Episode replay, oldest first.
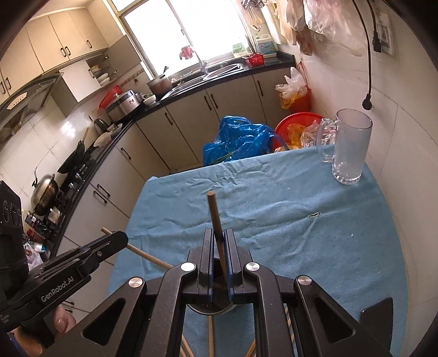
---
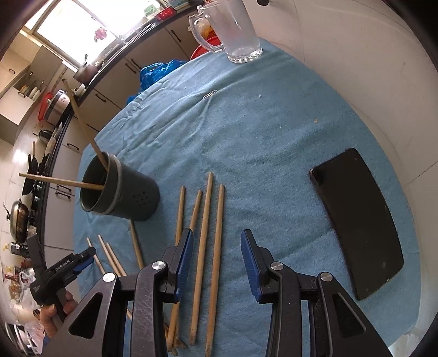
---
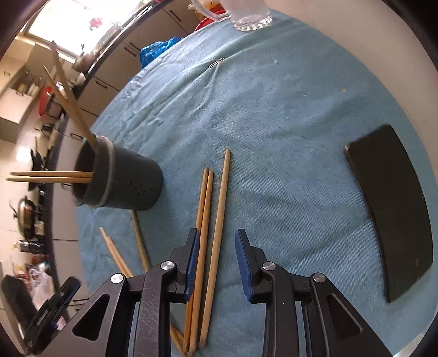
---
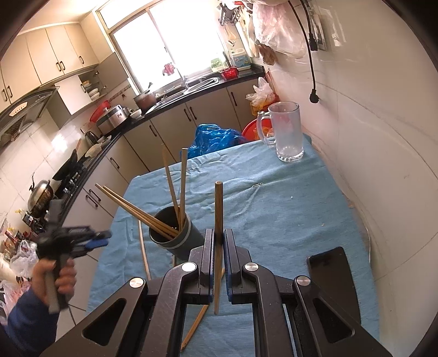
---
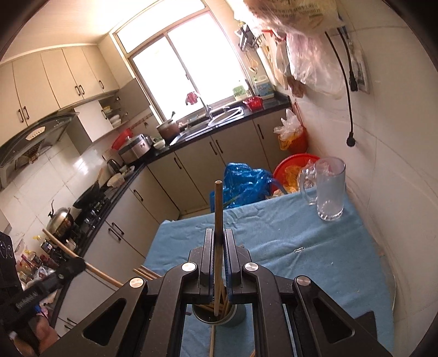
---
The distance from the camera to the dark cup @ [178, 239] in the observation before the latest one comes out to 0.276 m.
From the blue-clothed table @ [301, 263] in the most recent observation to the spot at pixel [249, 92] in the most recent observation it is 1.728 m.
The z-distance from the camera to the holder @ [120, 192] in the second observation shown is 0.182 m.
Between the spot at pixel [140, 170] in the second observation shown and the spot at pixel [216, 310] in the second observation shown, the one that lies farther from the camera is the spot at pixel [140, 170] in the second observation shown.
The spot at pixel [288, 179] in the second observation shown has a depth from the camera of 0.183 m.
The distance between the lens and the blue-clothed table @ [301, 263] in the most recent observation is 0.330 m.
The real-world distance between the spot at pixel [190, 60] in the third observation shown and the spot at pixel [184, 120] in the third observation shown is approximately 0.152 m.
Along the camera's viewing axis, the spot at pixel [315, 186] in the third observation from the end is 0.132 m out.
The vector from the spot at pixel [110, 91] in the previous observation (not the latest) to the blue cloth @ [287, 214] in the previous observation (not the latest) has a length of 2.290 m.
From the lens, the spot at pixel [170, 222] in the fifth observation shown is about 0.677 m away.
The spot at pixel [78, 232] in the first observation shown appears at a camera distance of 0.730 m.
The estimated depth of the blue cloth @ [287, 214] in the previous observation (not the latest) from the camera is 0.334 m.
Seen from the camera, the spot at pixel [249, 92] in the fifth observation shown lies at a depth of 1.558 m.
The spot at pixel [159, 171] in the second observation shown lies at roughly 0.268 m from the camera.
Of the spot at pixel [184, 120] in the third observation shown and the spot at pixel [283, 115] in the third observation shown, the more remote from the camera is the spot at pixel [184, 120] in the third observation shown.
